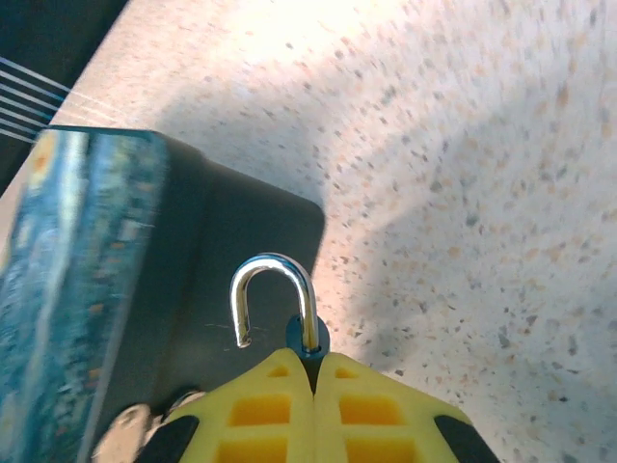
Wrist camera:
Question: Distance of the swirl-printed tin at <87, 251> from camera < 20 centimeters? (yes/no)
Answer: yes

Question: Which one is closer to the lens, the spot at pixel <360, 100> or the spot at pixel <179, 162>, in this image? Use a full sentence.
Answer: Depth-wise, of the spot at pixel <360, 100> and the spot at pixel <179, 162>, the nearer is the spot at pixel <179, 162>.

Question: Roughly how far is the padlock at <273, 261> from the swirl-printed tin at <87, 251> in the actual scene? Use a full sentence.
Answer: Measured point to point, the padlock at <273, 261> and the swirl-printed tin at <87, 251> are 6.4 centimeters apart.

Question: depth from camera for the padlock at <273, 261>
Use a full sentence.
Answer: Along the camera's viewing axis, the padlock at <273, 261> is 9.2 centimeters out.

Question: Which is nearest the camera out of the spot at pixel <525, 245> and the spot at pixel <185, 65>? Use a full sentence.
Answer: Of the spot at pixel <525, 245> and the spot at pixel <185, 65>, the camera is closer to the spot at pixel <525, 245>.

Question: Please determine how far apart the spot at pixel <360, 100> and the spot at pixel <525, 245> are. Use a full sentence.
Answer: Taking depth into account, the spot at pixel <360, 100> and the spot at pixel <525, 245> are 8.7 centimeters apart.

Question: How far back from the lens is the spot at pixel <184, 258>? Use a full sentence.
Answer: The distance from the camera to the spot at pixel <184, 258> is 10.6 centimeters.

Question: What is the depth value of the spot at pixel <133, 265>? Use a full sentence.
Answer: The camera's distance to the spot at pixel <133, 265> comes out to 9.7 centimeters.

